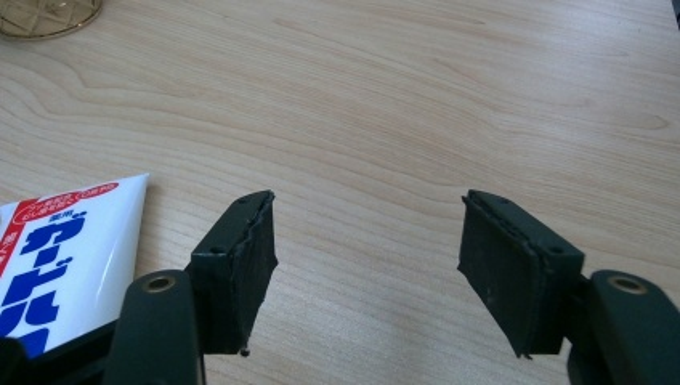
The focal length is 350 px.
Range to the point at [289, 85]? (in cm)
Approximately 21.1 cm.
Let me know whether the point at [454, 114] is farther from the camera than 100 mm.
yep
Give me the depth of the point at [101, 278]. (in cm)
It's about 12.2 cm away.
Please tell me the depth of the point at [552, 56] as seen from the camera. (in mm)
It's about 235 mm away.
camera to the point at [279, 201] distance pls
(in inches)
It's roughly 6.6 in from the lens.
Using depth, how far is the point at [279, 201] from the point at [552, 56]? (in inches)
Straight line: 8.3 in.
